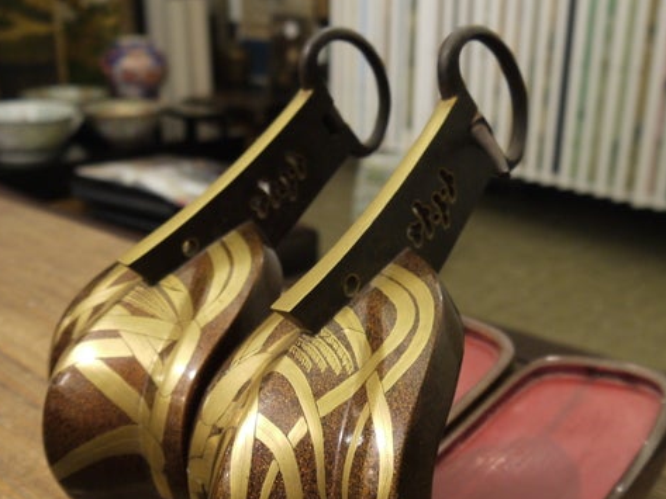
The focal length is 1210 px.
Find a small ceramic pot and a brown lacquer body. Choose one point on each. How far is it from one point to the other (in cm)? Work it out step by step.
Small ceramic pot: pixel (134, 66), depth ≈ 186.6 cm
Brown lacquer body: pixel (383, 442), depth ≈ 50.5 cm
Difference in the image plane ≈ 60.3 cm
Depth difference = 186.6 - 50.5 = 136.1 cm
Total distance = sqrt(difference in the image plane^2 + depth difference^2) = sqrt(60.3^2 + 136.1^2) = 148.9 cm
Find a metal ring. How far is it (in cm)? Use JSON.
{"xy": [509, 72], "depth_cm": 55.9}
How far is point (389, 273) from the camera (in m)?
0.532
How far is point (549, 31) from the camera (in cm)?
150.5
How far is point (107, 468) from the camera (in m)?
0.563
